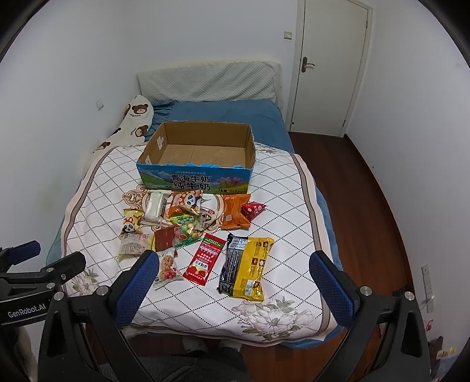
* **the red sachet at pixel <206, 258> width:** 5.7cm
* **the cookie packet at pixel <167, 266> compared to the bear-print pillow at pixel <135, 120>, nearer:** The cookie packet
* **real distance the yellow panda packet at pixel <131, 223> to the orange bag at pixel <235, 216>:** 30.4cm
